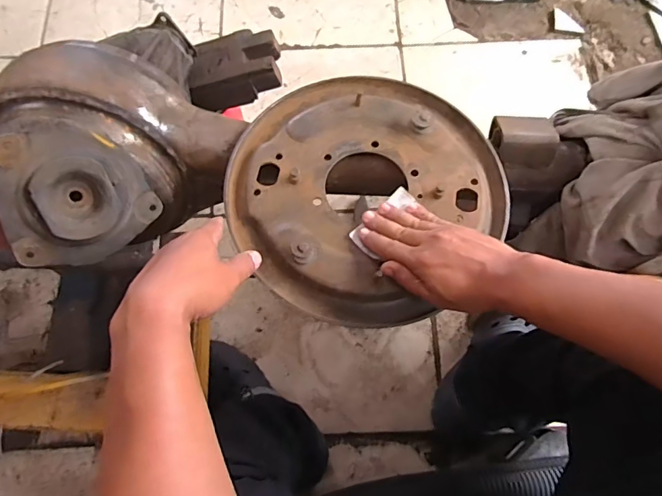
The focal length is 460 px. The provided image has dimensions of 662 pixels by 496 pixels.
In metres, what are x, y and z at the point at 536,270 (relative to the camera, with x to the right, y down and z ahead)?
(0.165, 0.018, 0.366)

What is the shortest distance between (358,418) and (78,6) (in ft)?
3.418

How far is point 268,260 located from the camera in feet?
1.541

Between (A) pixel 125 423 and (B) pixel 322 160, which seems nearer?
(A) pixel 125 423

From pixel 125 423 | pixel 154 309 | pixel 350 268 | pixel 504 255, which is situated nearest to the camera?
pixel 125 423

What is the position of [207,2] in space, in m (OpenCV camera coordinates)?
(-0.277, -0.553, 1.027)

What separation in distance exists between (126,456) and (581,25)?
118.3 centimetres

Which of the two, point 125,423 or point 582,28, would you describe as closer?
point 125,423

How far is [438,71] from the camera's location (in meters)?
0.994

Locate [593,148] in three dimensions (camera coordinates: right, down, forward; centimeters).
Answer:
(29.8, -11.3, 51.8)

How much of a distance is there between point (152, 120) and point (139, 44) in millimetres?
207

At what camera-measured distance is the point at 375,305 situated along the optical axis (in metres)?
0.464

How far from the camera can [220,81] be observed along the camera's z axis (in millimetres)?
715

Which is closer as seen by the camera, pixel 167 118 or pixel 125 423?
pixel 125 423

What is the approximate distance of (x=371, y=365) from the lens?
0.777 meters

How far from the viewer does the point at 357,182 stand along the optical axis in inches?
22.22

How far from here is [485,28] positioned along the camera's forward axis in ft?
3.352

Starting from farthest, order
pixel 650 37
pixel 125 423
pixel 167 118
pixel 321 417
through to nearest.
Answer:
1. pixel 650 37
2. pixel 321 417
3. pixel 167 118
4. pixel 125 423

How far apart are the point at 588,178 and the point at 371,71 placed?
1.982 feet

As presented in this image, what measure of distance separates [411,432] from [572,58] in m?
0.843

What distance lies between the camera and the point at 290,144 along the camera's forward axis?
51.9cm

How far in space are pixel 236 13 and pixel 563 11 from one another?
73.9 cm

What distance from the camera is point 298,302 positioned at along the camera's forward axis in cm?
45.7
